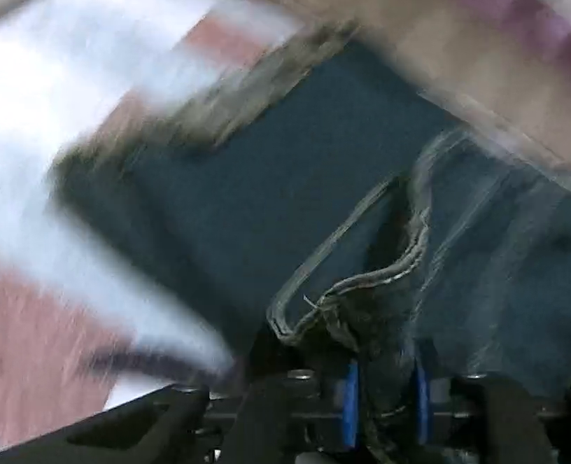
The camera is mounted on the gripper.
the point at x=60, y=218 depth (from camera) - 210 mm
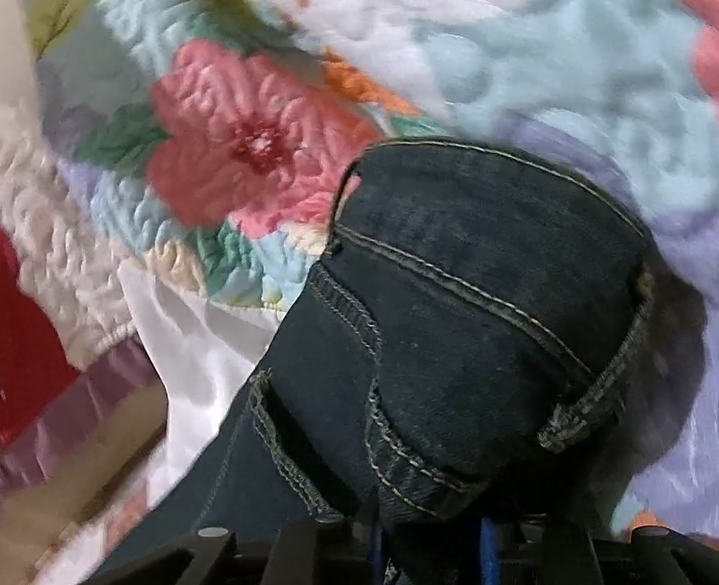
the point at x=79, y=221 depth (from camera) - 383 mm
